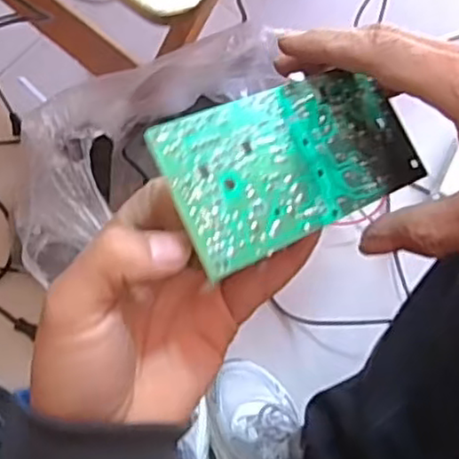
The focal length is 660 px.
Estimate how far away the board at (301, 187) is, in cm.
29.7
